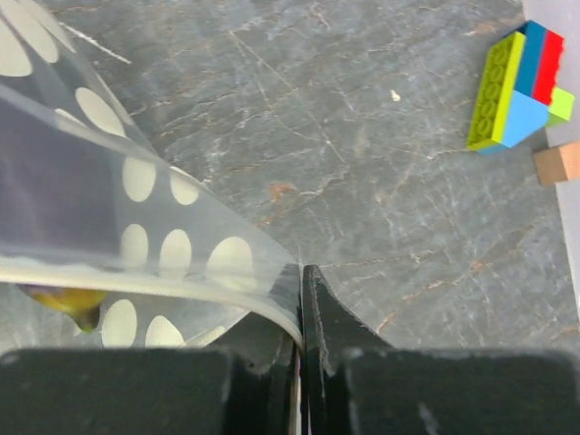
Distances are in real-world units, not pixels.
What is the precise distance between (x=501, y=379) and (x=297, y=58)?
32.1 cm

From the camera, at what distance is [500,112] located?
0.330 m

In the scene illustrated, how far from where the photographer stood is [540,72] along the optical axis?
13.46 inches

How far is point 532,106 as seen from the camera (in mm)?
338

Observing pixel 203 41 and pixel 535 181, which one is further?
pixel 535 181

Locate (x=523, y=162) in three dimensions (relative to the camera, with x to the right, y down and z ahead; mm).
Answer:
(210, -49, 371)

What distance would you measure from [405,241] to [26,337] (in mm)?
273

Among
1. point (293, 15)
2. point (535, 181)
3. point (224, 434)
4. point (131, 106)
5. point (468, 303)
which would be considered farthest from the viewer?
point (535, 181)

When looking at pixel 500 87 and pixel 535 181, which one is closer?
pixel 500 87

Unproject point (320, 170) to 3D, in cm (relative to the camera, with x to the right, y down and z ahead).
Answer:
(2.4, -3.6, 32.3)

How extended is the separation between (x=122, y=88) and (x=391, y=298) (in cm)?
24.8

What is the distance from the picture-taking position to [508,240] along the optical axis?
1.189ft

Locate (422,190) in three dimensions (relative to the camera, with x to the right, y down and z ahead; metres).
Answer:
(0.109, -0.022, 0.344)

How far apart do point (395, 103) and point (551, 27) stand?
18.5 cm

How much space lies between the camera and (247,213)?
307 millimetres

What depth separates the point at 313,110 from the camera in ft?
1.065

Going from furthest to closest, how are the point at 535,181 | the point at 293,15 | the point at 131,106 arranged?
the point at 535,181
the point at 293,15
the point at 131,106

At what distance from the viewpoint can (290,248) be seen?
314mm

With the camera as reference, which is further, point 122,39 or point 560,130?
point 560,130

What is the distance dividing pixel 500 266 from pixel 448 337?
0.078 m

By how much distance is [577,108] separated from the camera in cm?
38.5

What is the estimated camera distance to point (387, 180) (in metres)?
0.337

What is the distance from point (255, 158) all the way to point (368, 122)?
0.315 ft
